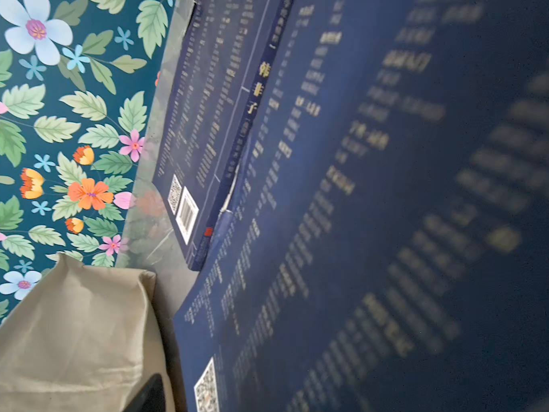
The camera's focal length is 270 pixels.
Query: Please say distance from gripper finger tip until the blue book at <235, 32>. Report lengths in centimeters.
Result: 16.3
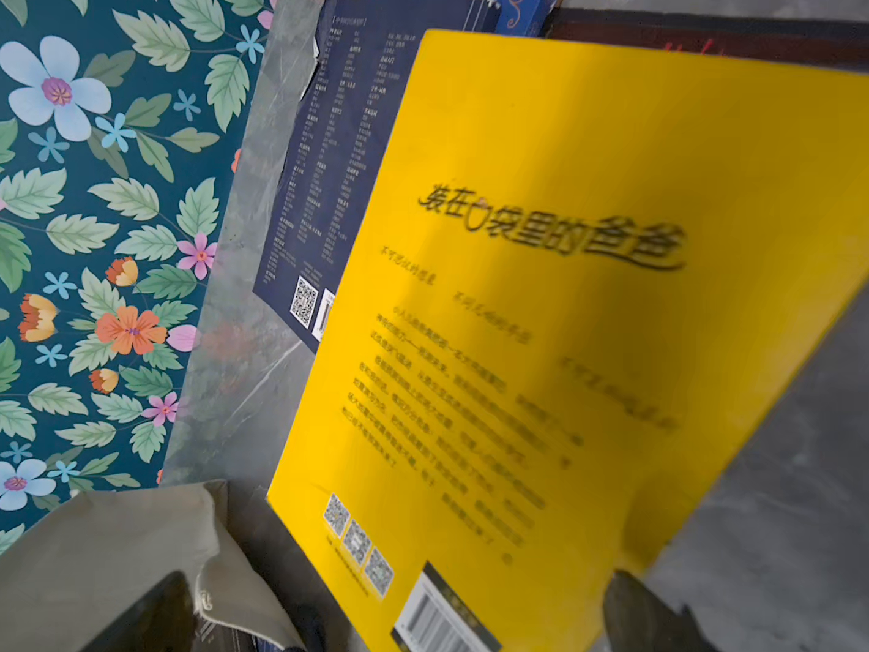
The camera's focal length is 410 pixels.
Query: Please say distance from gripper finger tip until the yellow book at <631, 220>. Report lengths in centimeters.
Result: 10.4
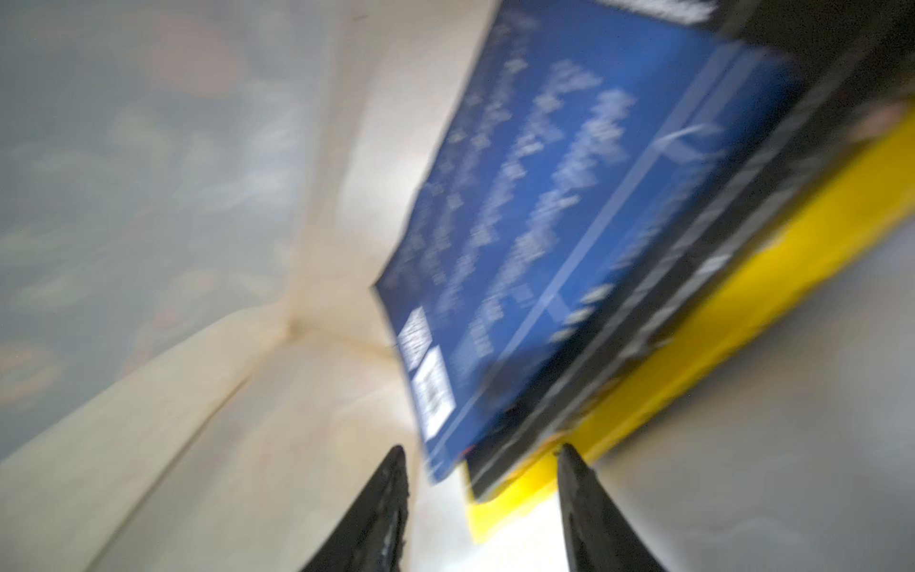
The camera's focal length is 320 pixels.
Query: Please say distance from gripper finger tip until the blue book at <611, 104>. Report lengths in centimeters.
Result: 10.0
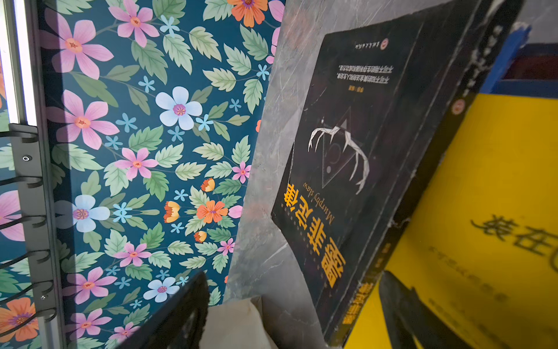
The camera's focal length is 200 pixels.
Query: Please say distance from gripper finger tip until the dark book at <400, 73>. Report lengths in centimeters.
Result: 12.3
